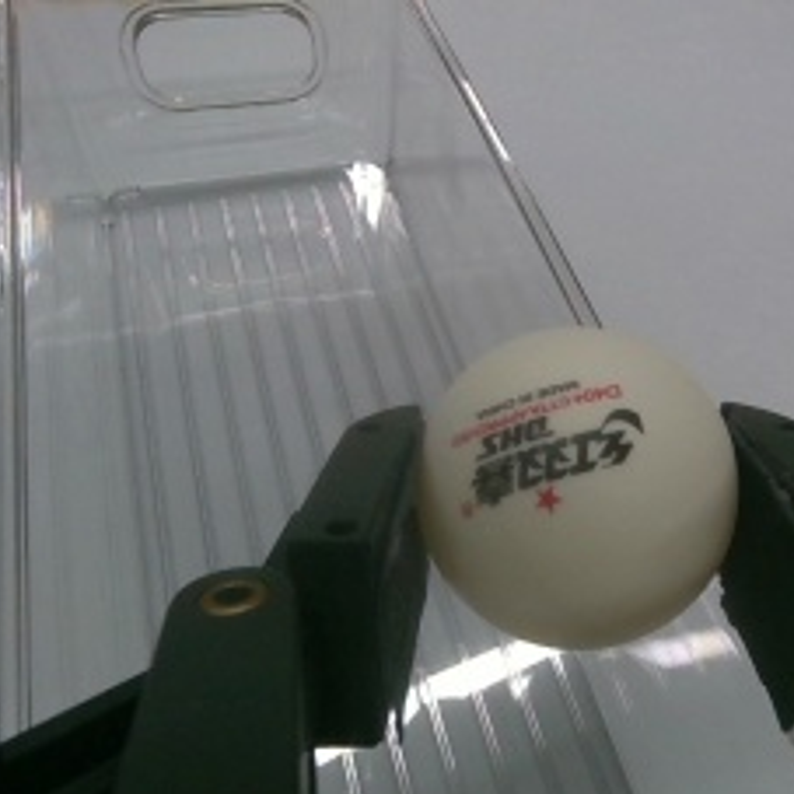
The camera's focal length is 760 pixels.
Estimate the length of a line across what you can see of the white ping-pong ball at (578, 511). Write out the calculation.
Real span: about 3.4 cm
Opposite edges: (578, 330), (578, 645)
Apparent span = 645 - 330 = 315 px
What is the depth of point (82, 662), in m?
0.168
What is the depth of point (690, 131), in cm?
30.5
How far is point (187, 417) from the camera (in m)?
0.204
